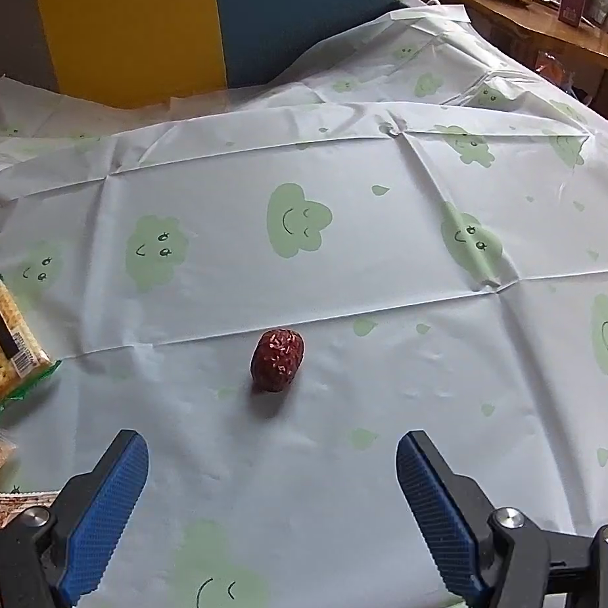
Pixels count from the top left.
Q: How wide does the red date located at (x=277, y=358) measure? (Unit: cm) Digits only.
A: 2.4
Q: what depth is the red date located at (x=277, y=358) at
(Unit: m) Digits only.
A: 0.198
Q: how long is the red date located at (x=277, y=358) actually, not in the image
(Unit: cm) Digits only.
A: 3.4
